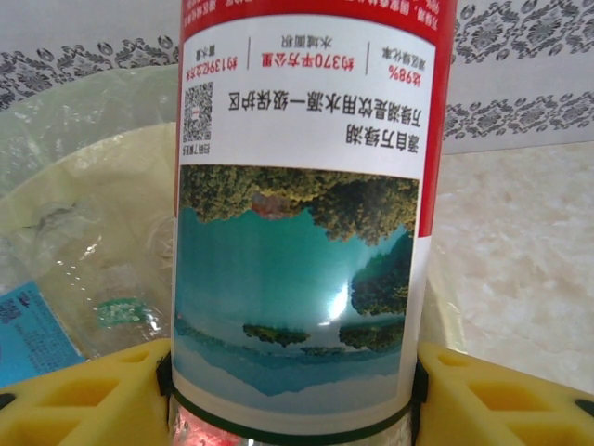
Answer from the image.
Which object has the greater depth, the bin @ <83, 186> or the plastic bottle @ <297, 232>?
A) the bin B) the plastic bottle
A) the bin
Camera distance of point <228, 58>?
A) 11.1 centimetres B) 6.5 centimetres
B) 6.5 centimetres
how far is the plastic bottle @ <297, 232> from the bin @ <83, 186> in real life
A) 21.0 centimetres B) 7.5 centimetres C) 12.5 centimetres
A) 21.0 centimetres
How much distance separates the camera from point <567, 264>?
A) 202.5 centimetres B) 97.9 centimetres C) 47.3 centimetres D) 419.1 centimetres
C) 47.3 centimetres
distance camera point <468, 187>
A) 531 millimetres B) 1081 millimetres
A) 531 millimetres
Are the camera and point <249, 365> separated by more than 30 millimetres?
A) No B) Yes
B) Yes
